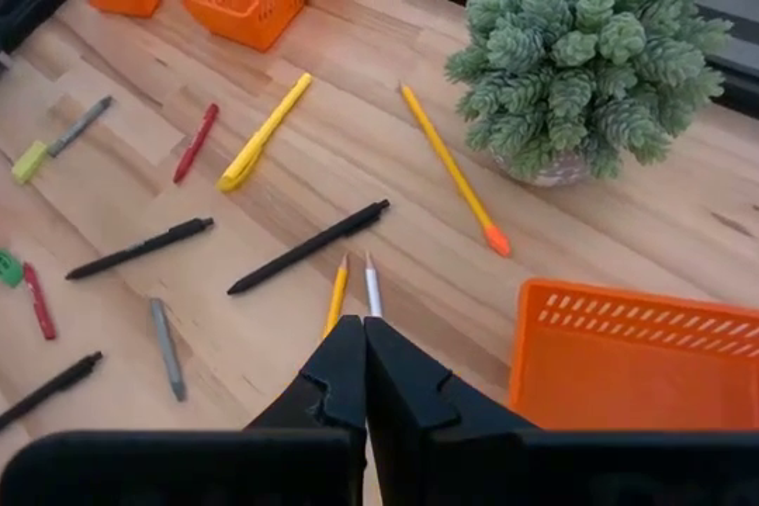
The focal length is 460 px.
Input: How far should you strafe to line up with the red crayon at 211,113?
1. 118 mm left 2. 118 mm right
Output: 1
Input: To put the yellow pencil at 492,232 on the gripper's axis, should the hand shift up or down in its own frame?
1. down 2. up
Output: 1
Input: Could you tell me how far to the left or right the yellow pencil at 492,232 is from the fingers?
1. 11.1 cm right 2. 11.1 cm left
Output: 1
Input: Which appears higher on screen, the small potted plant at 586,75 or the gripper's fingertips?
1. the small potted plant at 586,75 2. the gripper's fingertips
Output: 1
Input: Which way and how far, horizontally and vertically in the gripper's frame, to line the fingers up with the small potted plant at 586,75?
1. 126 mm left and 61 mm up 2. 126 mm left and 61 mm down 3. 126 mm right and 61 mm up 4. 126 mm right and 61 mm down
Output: 3
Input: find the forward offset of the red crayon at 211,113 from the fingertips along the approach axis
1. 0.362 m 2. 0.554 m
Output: 1
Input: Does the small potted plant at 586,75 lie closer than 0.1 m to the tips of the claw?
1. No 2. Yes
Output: 1
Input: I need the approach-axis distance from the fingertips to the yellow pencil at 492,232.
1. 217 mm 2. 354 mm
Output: 1
